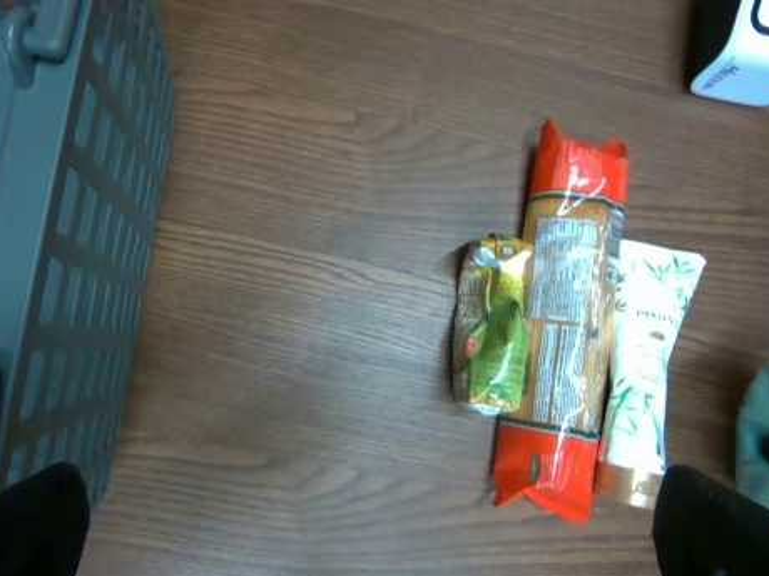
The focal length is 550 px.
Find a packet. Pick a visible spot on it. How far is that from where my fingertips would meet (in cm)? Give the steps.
Where the fingertips would meet: at (358, 493), depth ≈ 9.5 cm
Packet: at (492, 341), depth ≈ 39.1 cm
Ahead = object depth − fingertip depth = 39.1 − 9.5 = 29.6 cm
Right of the fingertips ≈ 9.3 cm
Down from the fingertips ≈ -0.5 cm
Straight-line distance = √(ahead² + right² + down²) = √(29.6² + 9.3² + (-0.5)²) = 31.0 cm
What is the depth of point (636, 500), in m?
0.40
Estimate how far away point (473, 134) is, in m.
0.46
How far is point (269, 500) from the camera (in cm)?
41.8
